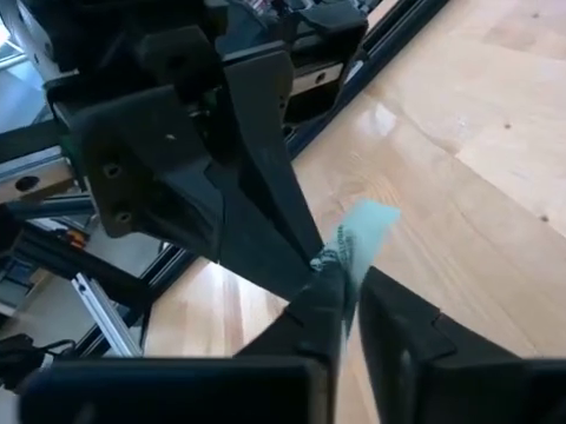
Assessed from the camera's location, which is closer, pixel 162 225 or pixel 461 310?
pixel 162 225

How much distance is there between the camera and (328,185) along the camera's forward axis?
1.273 ft

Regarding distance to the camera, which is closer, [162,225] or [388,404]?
[388,404]

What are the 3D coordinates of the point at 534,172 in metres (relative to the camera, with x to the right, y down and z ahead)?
(0.151, -0.024, 0.217)

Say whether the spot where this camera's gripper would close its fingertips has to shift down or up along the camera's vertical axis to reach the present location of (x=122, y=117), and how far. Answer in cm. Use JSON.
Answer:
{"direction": "up", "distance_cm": 4.5}

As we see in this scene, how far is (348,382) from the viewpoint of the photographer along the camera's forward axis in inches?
9.24

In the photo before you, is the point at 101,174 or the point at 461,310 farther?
the point at 461,310

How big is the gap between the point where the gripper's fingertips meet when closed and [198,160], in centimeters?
5.6

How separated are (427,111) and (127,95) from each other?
0.29 metres

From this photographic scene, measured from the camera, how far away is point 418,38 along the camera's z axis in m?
0.42

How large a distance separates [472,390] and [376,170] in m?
0.31

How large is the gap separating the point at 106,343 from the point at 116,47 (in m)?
0.58

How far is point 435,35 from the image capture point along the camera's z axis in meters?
0.40

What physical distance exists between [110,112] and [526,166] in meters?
0.23

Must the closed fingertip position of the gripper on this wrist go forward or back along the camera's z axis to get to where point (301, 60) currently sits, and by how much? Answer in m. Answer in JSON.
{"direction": "forward", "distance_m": 0.048}

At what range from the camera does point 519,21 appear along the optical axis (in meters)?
0.30

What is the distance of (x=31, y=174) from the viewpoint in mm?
121

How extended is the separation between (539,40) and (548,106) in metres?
0.08

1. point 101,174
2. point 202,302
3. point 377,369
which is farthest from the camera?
point 202,302

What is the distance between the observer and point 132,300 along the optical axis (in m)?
0.56

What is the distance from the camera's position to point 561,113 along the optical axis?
22.4cm

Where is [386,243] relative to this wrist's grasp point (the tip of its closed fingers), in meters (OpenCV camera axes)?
(0.058, 0.004, 0.170)

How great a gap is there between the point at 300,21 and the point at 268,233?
0.09m

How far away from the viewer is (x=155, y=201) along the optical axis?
13.0 cm

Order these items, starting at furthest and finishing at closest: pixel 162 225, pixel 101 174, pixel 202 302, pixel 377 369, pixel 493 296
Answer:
1. pixel 202 302
2. pixel 493 296
3. pixel 162 225
4. pixel 101 174
5. pixel 377 369

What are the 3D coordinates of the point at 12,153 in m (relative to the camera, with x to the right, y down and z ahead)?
(-0.081, -0.018, 0.121)

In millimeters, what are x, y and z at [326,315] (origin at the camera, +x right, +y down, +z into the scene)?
(8, 20, 73)
